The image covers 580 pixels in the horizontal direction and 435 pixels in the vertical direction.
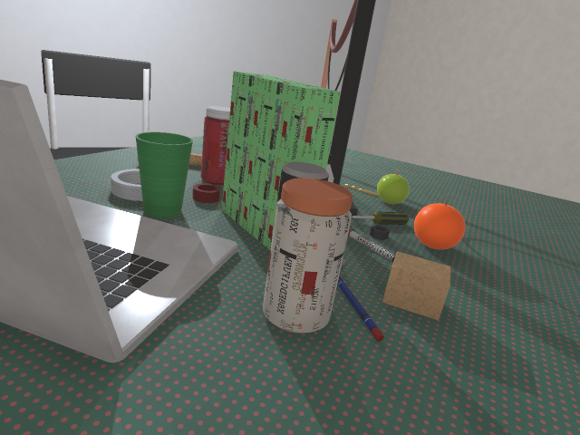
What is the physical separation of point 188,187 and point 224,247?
0.872 feet

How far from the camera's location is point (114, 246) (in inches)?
18.47

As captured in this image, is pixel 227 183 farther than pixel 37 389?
Yes

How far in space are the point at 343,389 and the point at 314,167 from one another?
23.4 cm

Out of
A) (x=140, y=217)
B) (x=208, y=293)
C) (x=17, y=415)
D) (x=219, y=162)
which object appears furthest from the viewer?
(x=219, y=162)

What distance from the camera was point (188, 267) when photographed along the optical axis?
0.45m

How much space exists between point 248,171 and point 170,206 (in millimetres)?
128

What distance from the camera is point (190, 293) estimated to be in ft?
1.37

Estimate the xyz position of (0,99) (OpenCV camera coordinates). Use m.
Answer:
(-0.135, -0.055, 0.187)

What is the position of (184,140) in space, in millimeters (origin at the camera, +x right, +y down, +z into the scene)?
(-159, -115, 606)

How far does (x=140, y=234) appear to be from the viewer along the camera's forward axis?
0.51 m

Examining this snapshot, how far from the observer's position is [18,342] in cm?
32.8

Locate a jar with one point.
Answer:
[215, 144]

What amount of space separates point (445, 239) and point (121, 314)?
450 mm

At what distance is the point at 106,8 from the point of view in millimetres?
2416

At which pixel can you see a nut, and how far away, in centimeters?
[379,232], 62.8 centimeters

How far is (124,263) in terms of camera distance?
43.7cm

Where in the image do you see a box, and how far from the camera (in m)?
[271,142], 0.514 m

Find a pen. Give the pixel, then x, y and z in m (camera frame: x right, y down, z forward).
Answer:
(361, 311), at (0.075, 0.099, 0.426)

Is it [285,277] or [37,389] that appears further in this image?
[285,277]

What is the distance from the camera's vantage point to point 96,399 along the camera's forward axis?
0.29 meters
